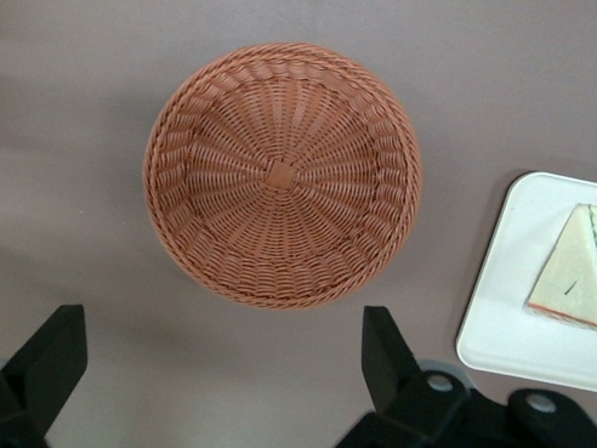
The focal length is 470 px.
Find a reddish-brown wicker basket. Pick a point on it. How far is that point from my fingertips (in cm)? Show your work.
Where the fingertips would meet: pixel (227, 313), depth ~ 16.3 cm
Reddish-brown wicker basket: pixel (282, 168), depth ~ 53.3 cm
Forward = object depth - fingertip depth = 53.3 - 16.3 = 37.0 cm
Right of the fingertips ~ 3.4 cm
Down from the fingertips ~ -4.7 cm
Total distance = sqrt(forward**2 + right**2 + down**2) = sqrt(37.0**2 + 3.4**2 + (-4.7)**2) = 37.5 cm
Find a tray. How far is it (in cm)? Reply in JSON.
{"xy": [504, 339], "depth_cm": 59.5}
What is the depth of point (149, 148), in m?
0.49
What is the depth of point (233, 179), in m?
0.54
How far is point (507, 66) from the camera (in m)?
0.52
